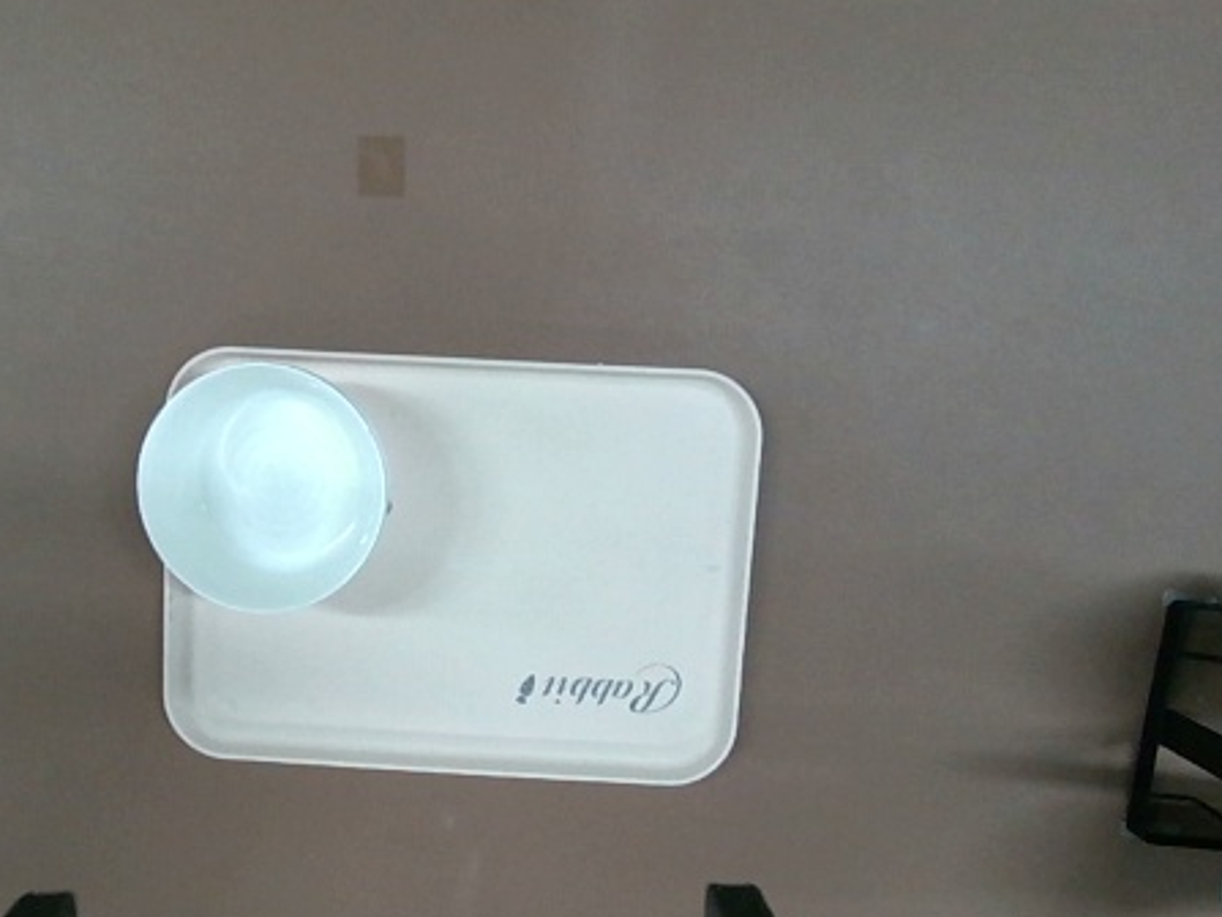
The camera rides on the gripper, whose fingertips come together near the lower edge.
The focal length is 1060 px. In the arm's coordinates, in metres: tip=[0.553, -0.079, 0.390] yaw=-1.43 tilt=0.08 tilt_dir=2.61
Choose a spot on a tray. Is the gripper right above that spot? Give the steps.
Tray: at (544, 612)
Spot straight below the gripper: (483, 512)
Error right in the image ≈ 0.032 m
Error up in the image ≈ -0.054 m
Image right, in the arm's axes = (cos(yaw), sin(yaw)) = (cos(-1.43), sin(-1.43)) = (0.140, -0.990)
Image up, in the arm's axes = (-sin(yaw), cos(yaw)) = (0.990, 0.140)
Move = error right × image right + error up × image up = 0.032 × (0.140, -0.990) + (-0.054) × (0.990, 0.140) = (-0.049, -0.039) m
Target = tip + move = (0.553, -0.079) + (-0.049, -0.039) = (0.504, -0.118) m
Distance to move = √((-0.049)² + (-0.039)²) = 0.063 m
Lined up (within 0.02 m)? 0.063 ≥ 0.02, so no
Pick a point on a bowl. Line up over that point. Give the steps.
Bowl: at (257, 481)
Spot straight below the gripper: (483, 512)
Error right in the image ≈ -0.114 m
Error up in the image ≈ 0.020 m
Image right, in the arm's axes = (cos(yaw), sin(yaw)) = (cos(-1.43), sin(-1.43)) = (0.140, -0.990)
Image up, in the arm's axes = (-sin(yaw), cos(yaw)) = (0.990, 0.140)
Move = error right × image right + error up × image up = -0.114 × (0.140, -0.990) + 0.020 × (0.990, 0.140) = (0.004, 0.116) m
Target = tip + move = (0.553, -0.079) + (0.004, 0.116) = (0.557, 0.037) m
Distance to move = √(0.004² + 0.116²) = 0.116 m
Lined up before moving (within 0.02 m)? 0.116 ≥ 0.02, so no
